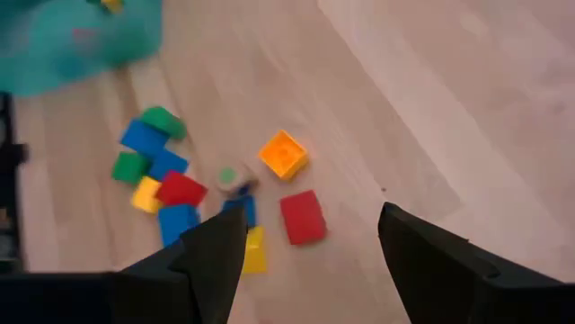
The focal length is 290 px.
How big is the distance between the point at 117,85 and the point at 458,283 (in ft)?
1.387

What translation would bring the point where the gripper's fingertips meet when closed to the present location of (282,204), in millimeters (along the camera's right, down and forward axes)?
(-15, 17, 143)

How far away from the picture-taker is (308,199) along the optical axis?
24.7cm

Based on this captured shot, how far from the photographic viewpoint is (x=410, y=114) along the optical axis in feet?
0.853

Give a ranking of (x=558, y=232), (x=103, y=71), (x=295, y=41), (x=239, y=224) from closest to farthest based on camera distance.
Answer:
(x=239, y=224) → (x=558, y=232) → (x=295, y=41) → (x=103, y=71)

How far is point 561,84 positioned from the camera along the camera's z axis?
23.3 centimetres

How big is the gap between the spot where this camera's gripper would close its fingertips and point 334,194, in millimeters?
152

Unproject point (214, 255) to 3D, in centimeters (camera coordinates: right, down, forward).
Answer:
(-1.8, 2.2, 6.9)

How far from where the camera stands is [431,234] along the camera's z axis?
0.258ft

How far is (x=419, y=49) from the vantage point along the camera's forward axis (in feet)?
0.905

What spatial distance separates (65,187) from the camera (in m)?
0.349

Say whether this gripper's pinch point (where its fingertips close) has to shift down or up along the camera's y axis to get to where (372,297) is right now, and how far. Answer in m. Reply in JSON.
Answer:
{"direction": "down", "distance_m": 0.086}

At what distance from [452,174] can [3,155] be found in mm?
537

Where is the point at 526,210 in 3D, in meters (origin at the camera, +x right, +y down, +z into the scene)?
(0.178, 0.035, 0.215)

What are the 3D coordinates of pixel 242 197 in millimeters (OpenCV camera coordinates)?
(-44, 32, 277)

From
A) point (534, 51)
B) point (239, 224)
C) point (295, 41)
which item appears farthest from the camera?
point (295, 41)

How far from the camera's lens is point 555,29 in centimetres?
24.6

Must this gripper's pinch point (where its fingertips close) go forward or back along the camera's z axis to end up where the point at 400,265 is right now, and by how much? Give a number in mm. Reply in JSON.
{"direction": "back", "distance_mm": 20}

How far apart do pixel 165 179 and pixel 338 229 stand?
6.62 inches

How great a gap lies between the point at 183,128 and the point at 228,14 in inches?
6.05

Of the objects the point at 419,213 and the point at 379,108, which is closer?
the point at 419,213

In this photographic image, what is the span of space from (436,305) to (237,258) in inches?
2.19

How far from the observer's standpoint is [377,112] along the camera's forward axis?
0.269 m

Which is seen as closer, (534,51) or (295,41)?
(534,51)

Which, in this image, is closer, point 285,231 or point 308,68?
point 285,231

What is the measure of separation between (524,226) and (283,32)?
0.287 m

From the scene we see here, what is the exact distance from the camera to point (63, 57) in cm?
36.9
